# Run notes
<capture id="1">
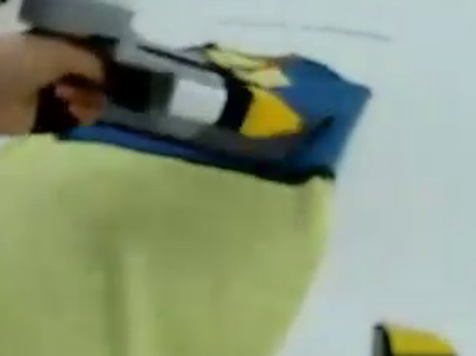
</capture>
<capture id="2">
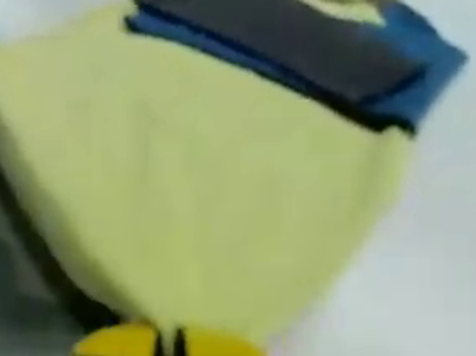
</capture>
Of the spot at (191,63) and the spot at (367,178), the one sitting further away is the spot at (191,63).
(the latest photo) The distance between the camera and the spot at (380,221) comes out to 7 in.
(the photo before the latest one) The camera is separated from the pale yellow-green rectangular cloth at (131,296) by 8 in.
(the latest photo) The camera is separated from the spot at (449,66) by 10 in.
